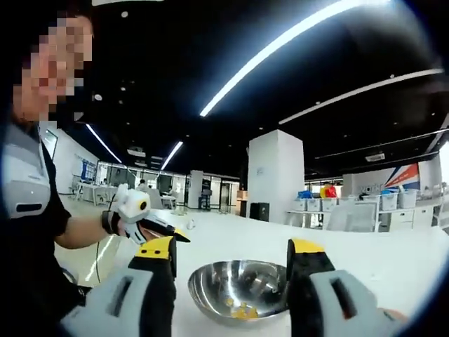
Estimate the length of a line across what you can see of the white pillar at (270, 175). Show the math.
Actual span: about 142.4 cm
Edges: (248, 175), (304, 177)
Apparent span = sqrt((304 - 248)^2 + (177 - 175)^2) = 56 px
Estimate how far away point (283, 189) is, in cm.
297.3
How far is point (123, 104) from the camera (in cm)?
255.2
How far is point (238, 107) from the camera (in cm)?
287.3
